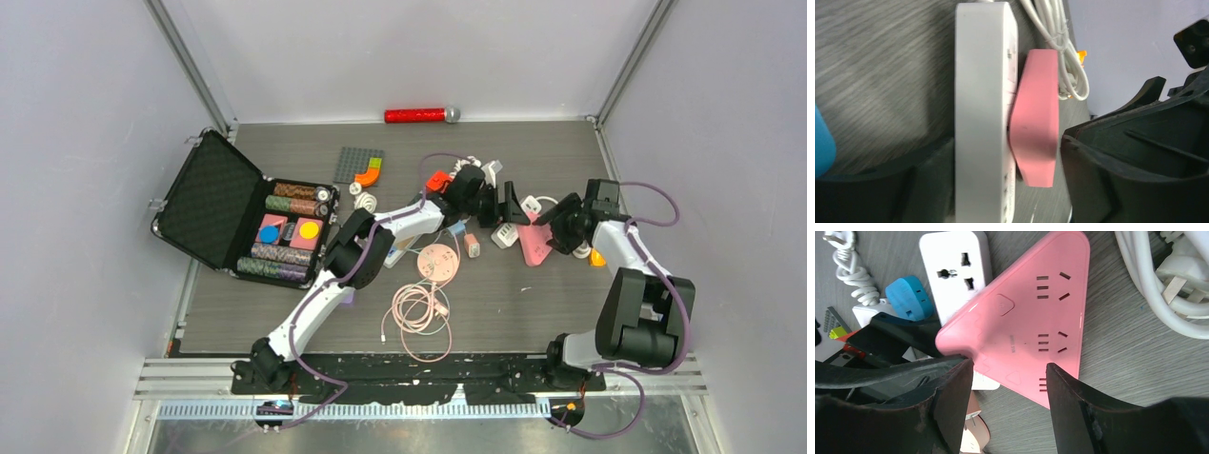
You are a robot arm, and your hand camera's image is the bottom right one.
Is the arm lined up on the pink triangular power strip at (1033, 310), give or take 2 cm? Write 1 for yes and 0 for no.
0
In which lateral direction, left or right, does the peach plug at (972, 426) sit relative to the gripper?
Left.
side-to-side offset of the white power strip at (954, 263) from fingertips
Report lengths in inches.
Left 1.7 in.
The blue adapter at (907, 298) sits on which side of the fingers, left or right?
Left.
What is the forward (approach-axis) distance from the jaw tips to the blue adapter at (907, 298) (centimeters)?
12.2 cm.
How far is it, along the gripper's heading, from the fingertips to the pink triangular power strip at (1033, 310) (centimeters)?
2.4 cm.
